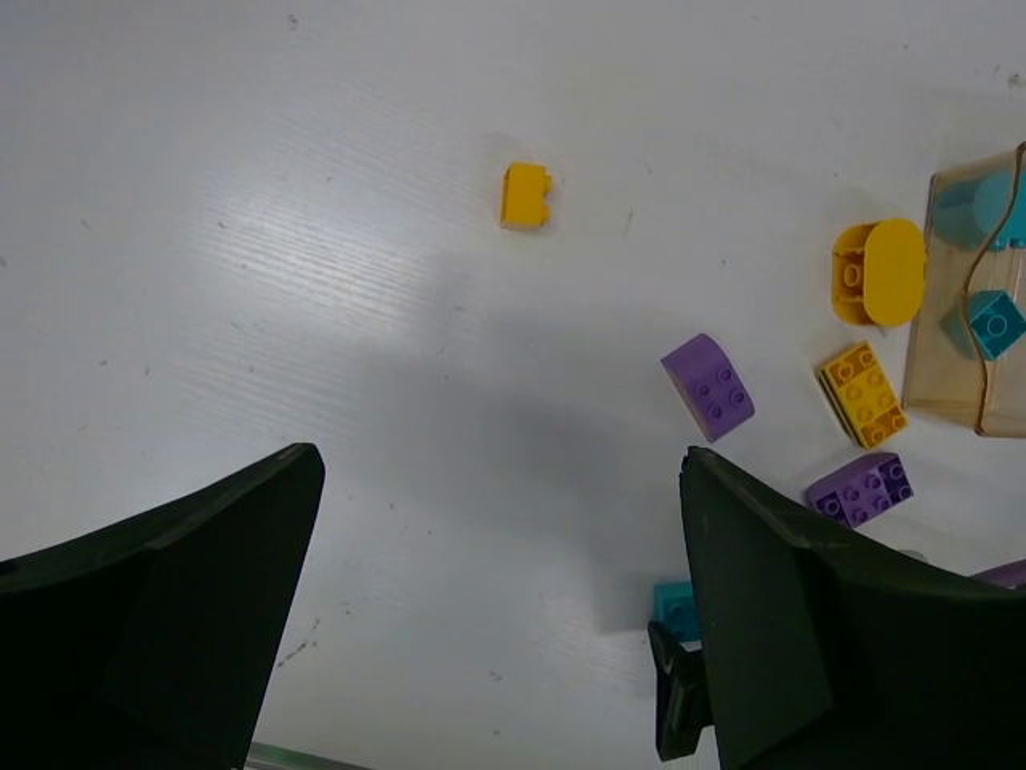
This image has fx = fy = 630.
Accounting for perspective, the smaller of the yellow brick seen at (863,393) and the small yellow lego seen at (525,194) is the small yellow lego.
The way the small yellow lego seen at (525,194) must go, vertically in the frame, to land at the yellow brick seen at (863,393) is down.
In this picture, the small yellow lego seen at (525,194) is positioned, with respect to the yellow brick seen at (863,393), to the left.
